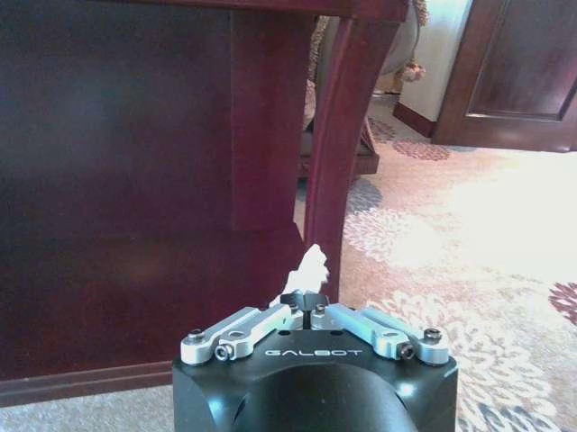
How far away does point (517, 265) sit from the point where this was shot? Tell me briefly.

From the lens, point (517, 265) is about 1.105m away.

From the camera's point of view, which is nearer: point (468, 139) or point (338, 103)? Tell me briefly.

Of point (468, 139) and point (338, 103), the lower depth value goes to point (338, 103).

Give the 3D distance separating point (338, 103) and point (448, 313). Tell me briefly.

Point (338, 103) and point (448, 313) are 0.679m apart.

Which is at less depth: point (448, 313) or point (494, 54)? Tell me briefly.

In the comparison between point (448, 313) and point (494, 54), the closer to the camera is point (448, 313).

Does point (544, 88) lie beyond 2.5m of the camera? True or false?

false

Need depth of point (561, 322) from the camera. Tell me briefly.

In camera coordinates, point (561, 322) has a depth of 0.914m.

